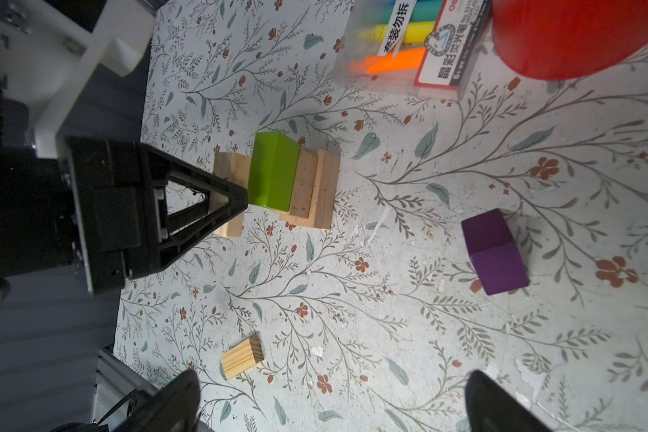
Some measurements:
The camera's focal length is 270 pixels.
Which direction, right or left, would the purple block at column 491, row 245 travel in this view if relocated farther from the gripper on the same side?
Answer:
right
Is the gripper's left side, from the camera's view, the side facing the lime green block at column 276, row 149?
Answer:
yes
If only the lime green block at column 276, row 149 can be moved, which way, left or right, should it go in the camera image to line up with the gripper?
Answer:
right
